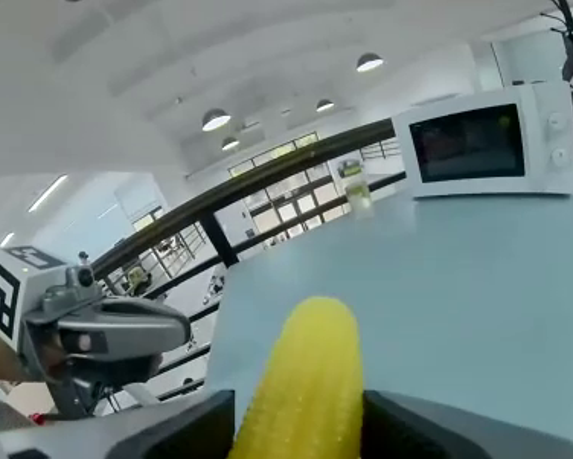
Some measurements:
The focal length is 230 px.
the surface at (467,211) depth from viewpoint = 0.44 metres
sensor-to-surface at (465,307) distance = 0.22 metres
camera depth of the surface at (185,95) = 4.40 metres
